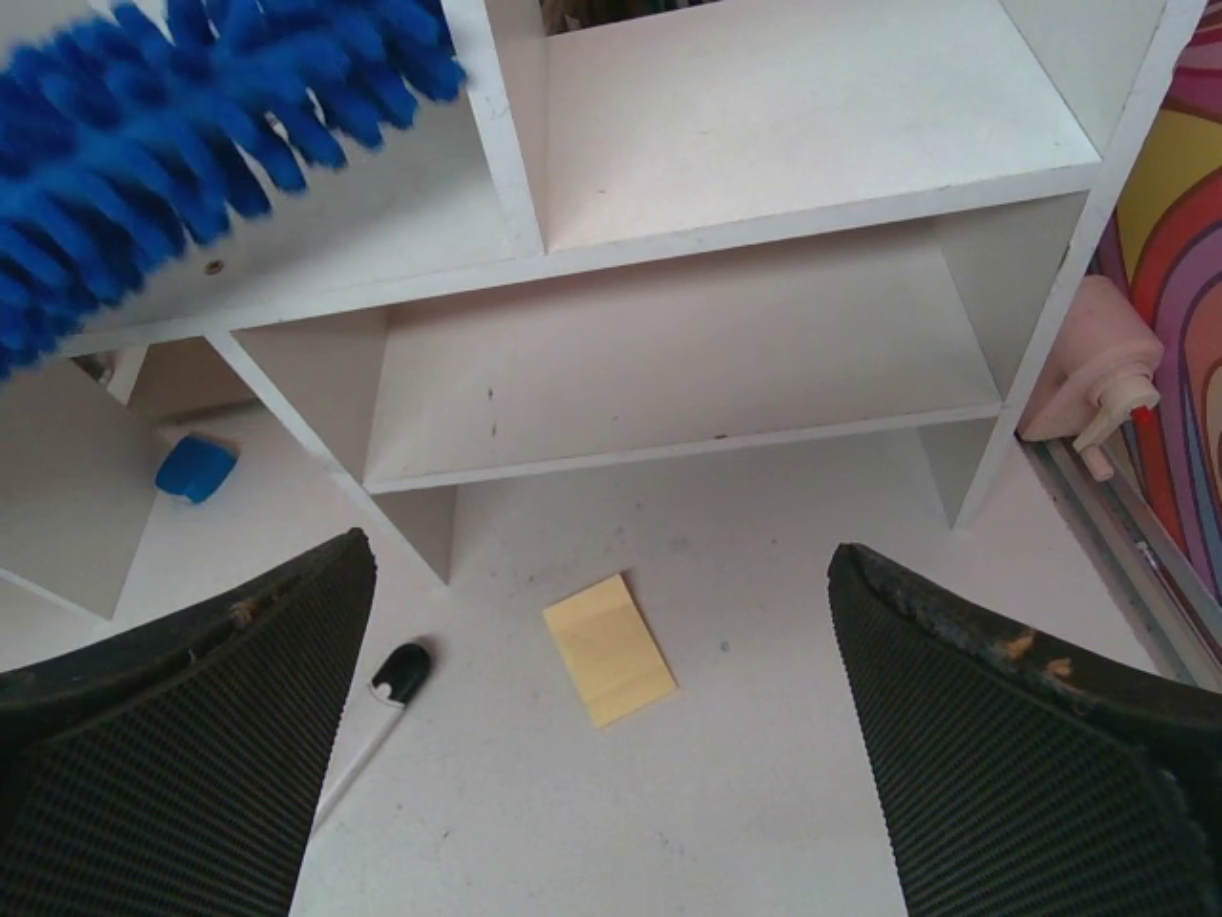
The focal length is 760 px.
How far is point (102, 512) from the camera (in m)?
0.523
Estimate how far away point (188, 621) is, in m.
0.097
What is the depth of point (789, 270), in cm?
40.9
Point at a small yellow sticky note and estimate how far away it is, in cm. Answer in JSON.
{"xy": [617, 667], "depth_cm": 43.0}
